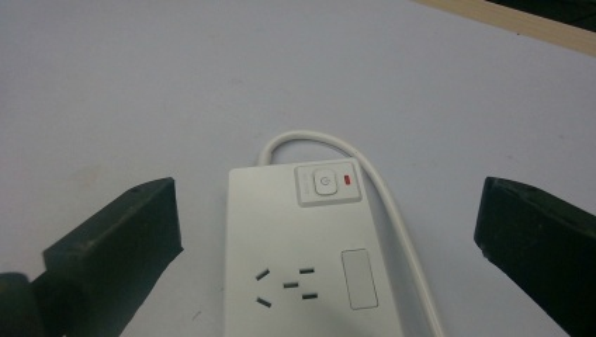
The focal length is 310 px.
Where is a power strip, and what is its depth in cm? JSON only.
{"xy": [309, 288], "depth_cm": 15.5}
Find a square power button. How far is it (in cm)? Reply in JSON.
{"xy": [328, 186], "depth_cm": 18.5}
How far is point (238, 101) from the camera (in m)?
0.264
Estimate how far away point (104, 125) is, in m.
0.251
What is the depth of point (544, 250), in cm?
7.1
